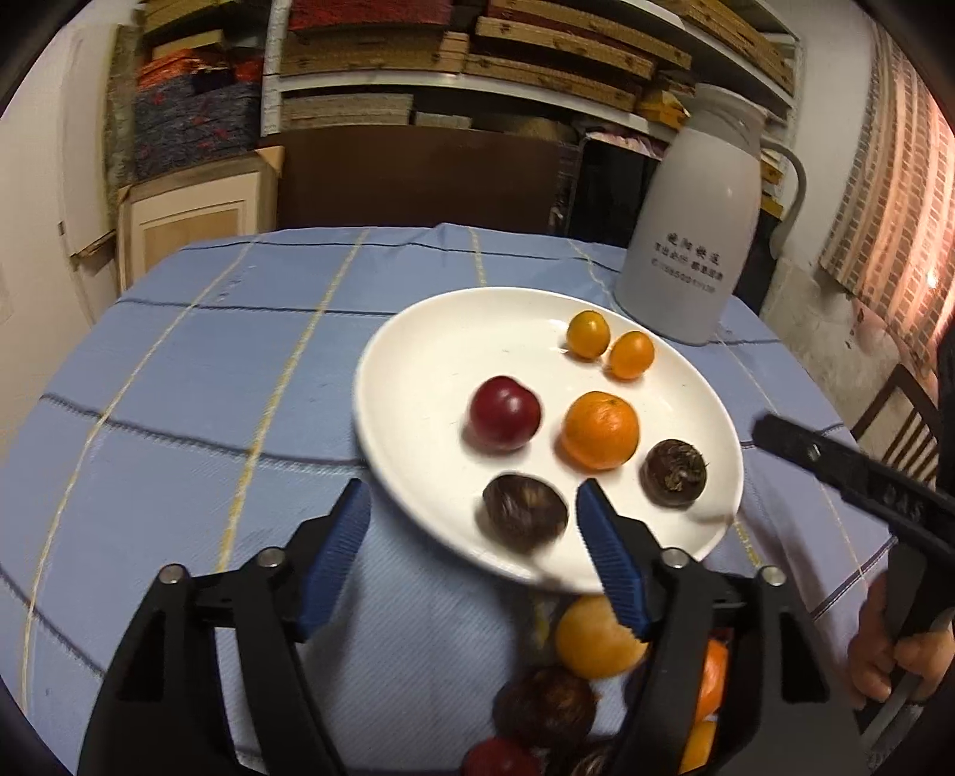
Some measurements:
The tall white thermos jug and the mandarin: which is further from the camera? the tall white thermos jug
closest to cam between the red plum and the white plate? the red plum
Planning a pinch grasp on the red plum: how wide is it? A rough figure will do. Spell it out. four centimetres
